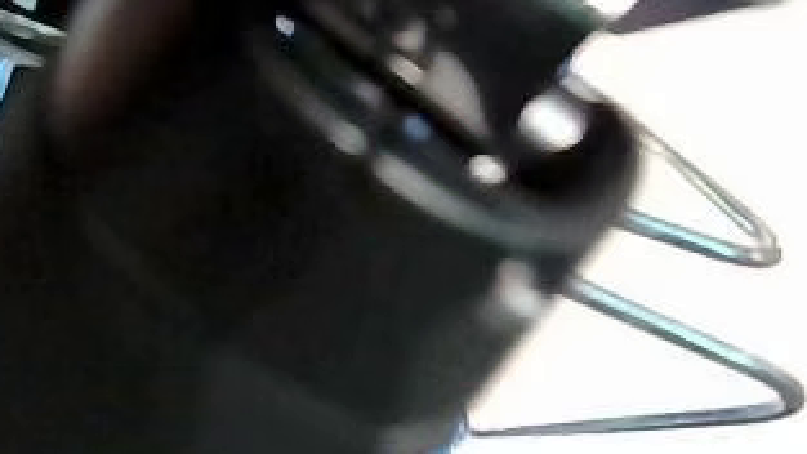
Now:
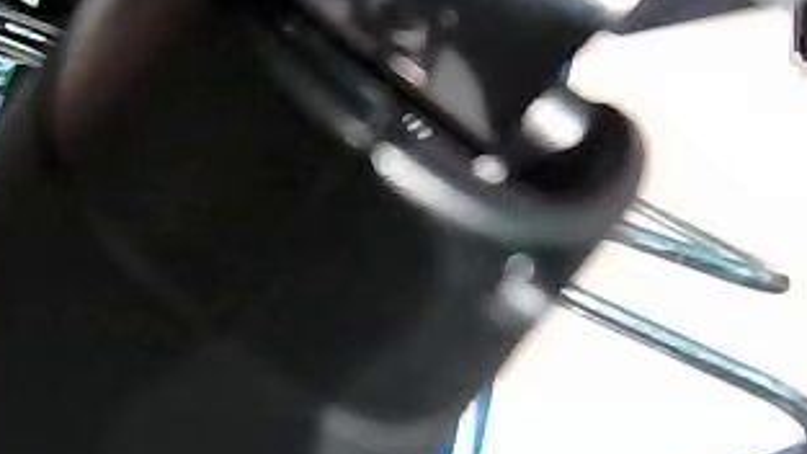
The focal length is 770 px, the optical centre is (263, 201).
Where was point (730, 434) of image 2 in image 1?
out of view
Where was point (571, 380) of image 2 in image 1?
out of view
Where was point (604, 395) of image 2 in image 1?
out of view
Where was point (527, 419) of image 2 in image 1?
out of view
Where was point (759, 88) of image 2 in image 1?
out of view
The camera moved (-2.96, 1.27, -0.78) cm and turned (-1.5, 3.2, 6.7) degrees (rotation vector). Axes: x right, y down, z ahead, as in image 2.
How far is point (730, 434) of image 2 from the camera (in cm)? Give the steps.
In image 1: out of view, so can't triangulate
Depth by eye ≈ 91.8 cm
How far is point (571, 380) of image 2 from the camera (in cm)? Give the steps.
In image 1: out of view, so can't triangulate
Depth by eye ≈ 79.8 cm
